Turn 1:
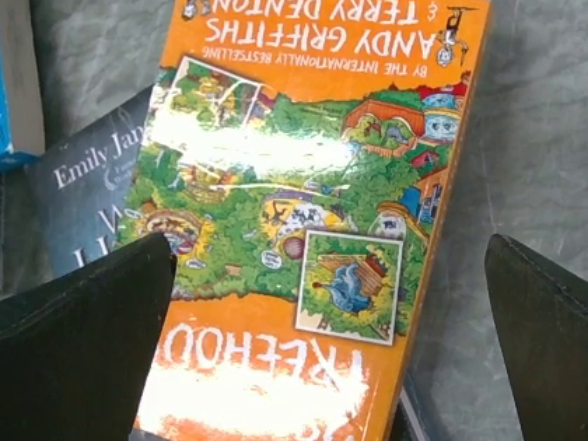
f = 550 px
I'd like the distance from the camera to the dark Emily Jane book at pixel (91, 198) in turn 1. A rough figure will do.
Roughly 291 mm.
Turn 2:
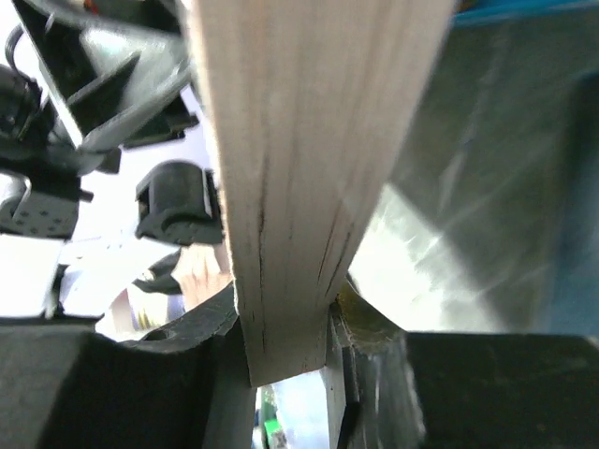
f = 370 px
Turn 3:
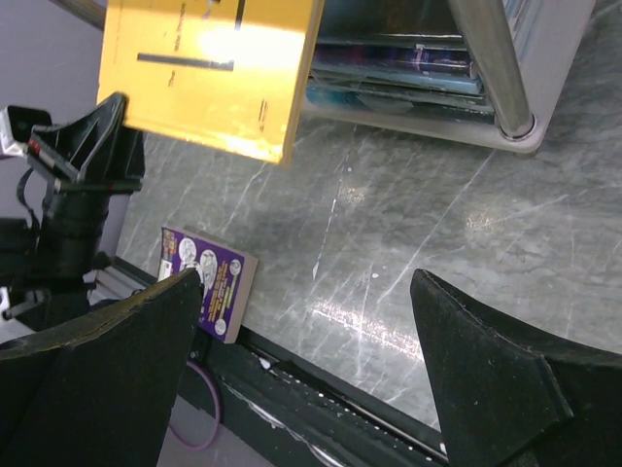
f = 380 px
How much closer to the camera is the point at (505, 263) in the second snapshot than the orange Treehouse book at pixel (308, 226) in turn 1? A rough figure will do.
92 mm.
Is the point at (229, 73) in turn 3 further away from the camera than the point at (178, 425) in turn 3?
No.
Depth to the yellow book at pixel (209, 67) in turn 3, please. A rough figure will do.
Roughly 284 mm.
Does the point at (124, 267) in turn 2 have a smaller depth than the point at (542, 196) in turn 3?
No.
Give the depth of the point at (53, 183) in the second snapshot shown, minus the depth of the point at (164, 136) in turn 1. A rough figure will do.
59 mm.
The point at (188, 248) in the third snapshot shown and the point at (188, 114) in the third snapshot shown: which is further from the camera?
The point at (188, 248) in the third snapshot shown.
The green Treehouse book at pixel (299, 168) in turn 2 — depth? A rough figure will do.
Roughly 63 mm.
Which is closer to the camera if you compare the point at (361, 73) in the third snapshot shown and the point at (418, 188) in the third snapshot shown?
The point at (361, 73) in the third snapshot shown.
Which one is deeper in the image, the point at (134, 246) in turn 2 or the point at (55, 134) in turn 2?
The point at (134, 246) in turn 2.
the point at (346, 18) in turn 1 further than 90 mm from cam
Yes.
